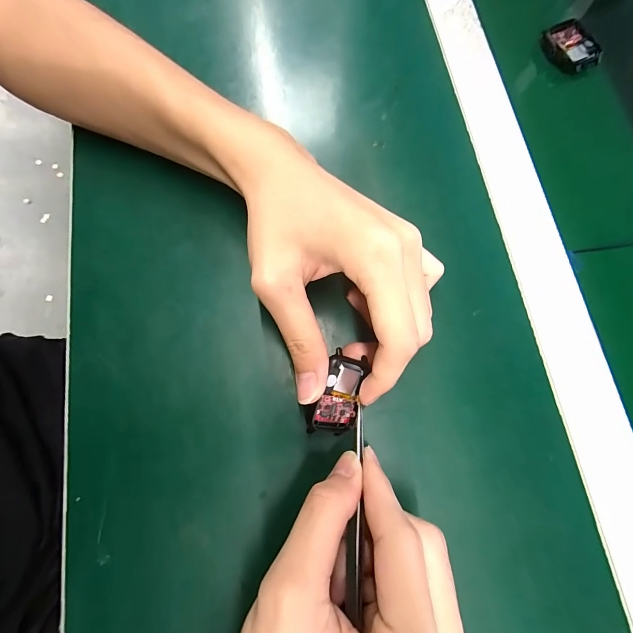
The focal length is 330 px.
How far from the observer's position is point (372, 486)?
0.163 meters

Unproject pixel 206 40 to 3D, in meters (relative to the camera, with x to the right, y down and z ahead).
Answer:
(-0.092, -0.230, 0.277)

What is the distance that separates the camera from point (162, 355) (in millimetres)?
207

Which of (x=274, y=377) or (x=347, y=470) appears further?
(x=274, y=377)

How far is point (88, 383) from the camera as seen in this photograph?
0.199m

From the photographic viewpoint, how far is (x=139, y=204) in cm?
24.0

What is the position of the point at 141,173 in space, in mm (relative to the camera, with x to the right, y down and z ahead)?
(-127, -104, 241)

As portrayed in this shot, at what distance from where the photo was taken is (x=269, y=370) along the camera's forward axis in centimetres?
20.9

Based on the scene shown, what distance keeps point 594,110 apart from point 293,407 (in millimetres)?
1432

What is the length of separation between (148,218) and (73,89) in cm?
8.6

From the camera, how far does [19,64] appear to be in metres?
0.211

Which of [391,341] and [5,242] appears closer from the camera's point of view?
[391,341]

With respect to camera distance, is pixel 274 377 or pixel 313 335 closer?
pixel 313 335

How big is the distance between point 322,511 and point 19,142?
153.6cm

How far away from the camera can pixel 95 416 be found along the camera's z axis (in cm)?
19.5

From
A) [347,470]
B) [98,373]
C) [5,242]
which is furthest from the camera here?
[5,242]

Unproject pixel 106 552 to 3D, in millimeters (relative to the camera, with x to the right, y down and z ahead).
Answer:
(-115, 130, 183)

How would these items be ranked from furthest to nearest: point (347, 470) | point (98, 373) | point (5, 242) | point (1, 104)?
1. point (1, 104)
2. point (5, 242)
3. point (98, 373)
4. point (347, 470)

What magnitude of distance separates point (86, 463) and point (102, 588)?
6.5 centimetres

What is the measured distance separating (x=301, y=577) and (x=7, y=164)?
1.493 metres

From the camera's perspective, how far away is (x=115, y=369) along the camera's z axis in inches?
7.95

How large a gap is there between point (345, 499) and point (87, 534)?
14.9 centimetres

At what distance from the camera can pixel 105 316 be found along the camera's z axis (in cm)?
21.5
